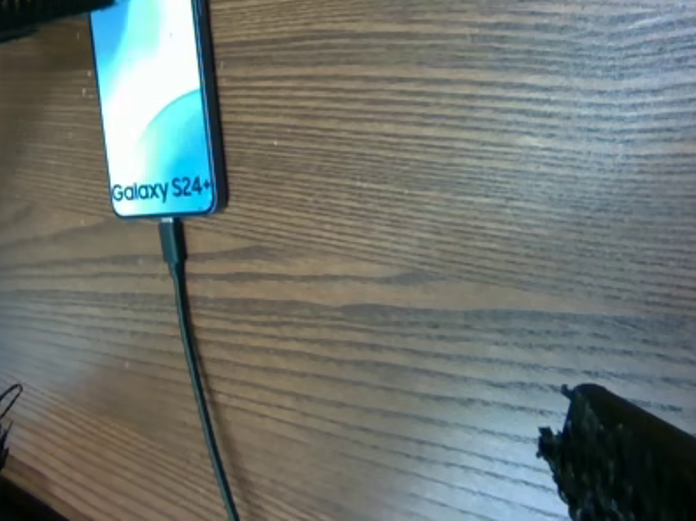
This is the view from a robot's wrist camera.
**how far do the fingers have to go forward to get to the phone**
19.4 cm

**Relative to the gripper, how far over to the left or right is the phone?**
left: 6.4 cm

